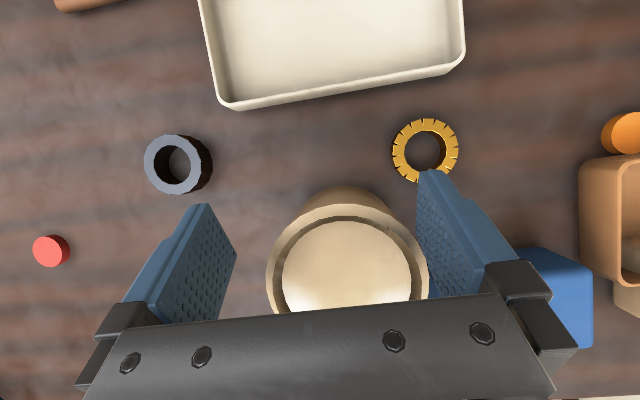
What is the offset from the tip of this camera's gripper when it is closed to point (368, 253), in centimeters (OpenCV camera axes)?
(2.6, 1.9, 0.7)

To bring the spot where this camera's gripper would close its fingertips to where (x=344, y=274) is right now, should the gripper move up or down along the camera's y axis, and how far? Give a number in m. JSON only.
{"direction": "down", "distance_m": 0.030}

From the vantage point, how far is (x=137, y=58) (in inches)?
8.91

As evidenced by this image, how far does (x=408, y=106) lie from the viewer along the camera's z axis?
214 mm

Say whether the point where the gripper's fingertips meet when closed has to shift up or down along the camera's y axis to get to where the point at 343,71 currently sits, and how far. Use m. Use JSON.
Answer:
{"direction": "up", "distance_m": 0.110}

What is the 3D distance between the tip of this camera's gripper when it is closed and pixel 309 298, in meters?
0.046

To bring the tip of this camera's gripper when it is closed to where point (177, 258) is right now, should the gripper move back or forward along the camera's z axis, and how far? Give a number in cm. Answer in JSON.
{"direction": "back", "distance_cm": 3.3}

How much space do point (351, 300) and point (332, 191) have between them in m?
0.078

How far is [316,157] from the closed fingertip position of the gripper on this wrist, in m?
0.106

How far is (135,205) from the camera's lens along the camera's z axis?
247 millimetres

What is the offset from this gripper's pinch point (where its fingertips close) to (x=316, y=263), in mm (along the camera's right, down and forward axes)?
(0, 25, 10)

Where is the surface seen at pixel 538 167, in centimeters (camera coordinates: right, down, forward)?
(17.4, -2.6, 21.4)

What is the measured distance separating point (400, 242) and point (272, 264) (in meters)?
0.085

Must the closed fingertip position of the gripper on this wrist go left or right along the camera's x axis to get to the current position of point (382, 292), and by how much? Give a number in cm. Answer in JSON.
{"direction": "right", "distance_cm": 3.4}

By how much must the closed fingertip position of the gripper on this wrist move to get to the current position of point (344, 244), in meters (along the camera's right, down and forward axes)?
(0.014, 0.014, 0.007)

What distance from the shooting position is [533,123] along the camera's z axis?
20.9 centimetres

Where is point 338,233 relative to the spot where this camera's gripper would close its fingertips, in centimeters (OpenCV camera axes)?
(1.1, 0.8, 0.7)

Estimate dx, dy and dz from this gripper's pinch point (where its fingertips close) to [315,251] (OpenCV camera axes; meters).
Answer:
(-0.001, 0.018, 0.009)

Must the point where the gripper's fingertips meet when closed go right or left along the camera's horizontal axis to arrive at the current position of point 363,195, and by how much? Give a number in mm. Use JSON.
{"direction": "right", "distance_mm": 30}

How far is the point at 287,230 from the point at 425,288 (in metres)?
0.077
